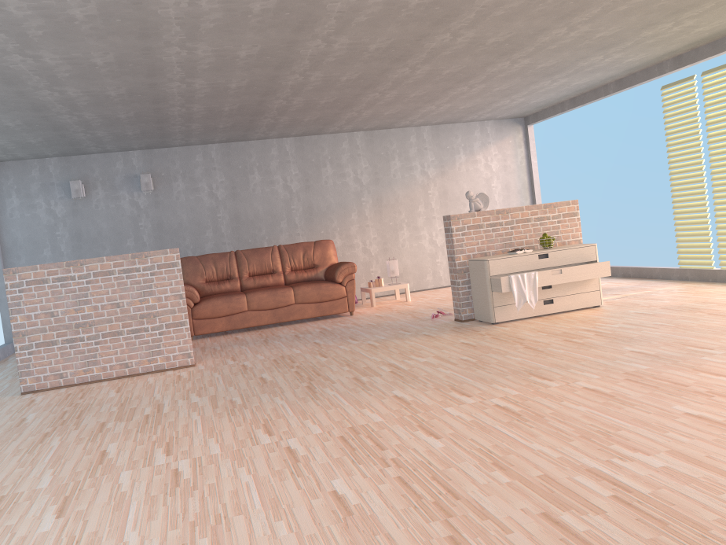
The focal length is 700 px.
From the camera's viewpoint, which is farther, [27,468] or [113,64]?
[113,64]

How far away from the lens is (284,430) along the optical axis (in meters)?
3.72

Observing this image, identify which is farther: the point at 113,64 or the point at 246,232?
the point at 246,232

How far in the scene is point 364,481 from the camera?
281 cm

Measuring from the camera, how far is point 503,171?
10.8m

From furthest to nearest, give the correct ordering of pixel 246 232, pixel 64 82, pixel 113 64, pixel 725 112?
pixel 246 232
pixel 725 112
pixel 64 82
pixel 113 64

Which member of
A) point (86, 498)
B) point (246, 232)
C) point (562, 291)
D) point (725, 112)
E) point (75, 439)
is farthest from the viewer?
point (246, 232)

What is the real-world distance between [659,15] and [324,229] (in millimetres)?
5570

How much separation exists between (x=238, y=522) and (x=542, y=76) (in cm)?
653

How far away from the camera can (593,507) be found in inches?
90.4

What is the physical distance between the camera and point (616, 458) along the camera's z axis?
2.71m

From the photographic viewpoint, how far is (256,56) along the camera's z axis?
5.49 m

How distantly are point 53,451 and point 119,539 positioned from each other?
1.58 metres

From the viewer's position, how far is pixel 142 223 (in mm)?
9532

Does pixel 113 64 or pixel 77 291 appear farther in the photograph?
pixel 77 291

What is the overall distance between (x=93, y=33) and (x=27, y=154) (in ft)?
16.2

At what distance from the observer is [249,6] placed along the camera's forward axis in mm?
4330

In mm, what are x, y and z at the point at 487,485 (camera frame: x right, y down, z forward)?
(465, 795, 2602)

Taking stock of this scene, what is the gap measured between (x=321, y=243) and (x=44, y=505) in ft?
20.9

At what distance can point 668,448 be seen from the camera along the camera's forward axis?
2741mm

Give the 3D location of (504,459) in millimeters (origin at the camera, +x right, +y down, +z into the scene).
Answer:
(578, 766, 2855)

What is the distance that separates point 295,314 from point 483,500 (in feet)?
19.6

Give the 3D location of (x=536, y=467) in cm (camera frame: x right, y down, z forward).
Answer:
(68, 76, 272)
